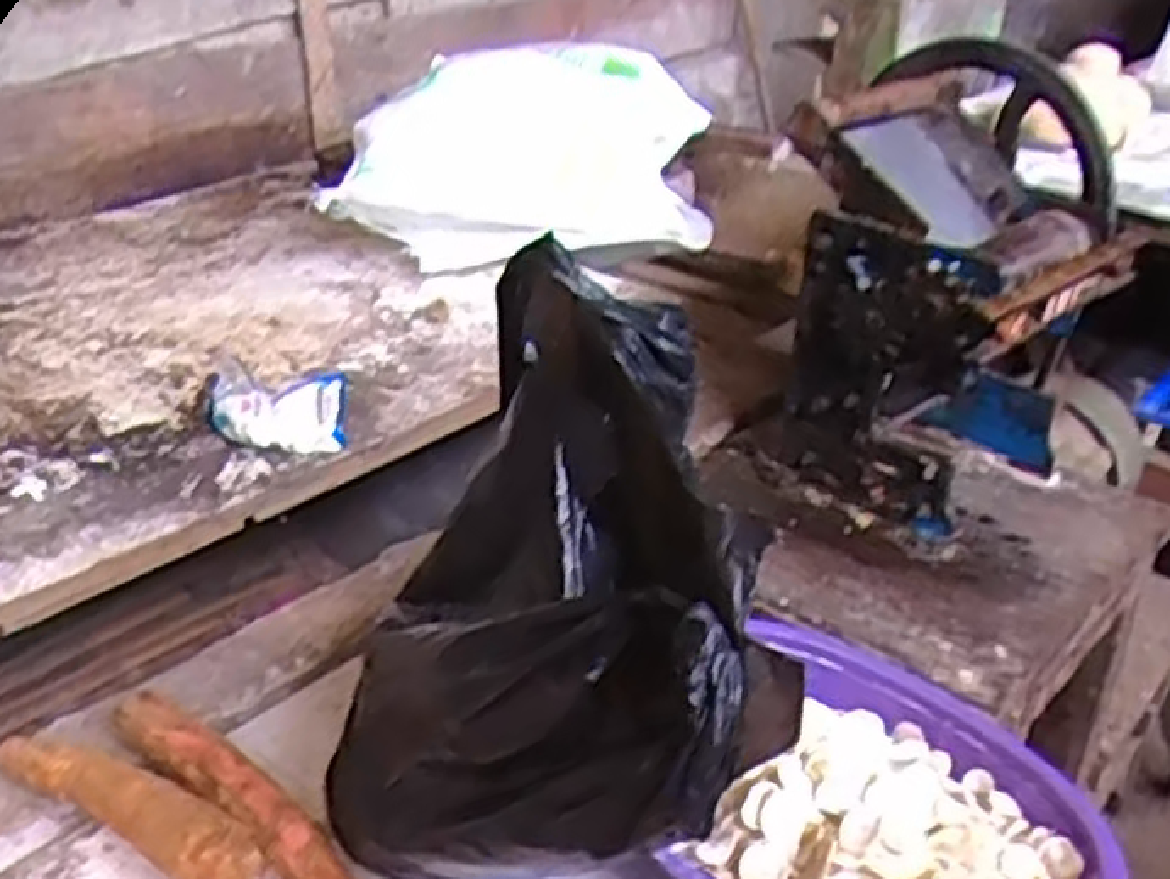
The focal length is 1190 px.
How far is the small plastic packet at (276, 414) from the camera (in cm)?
105.1
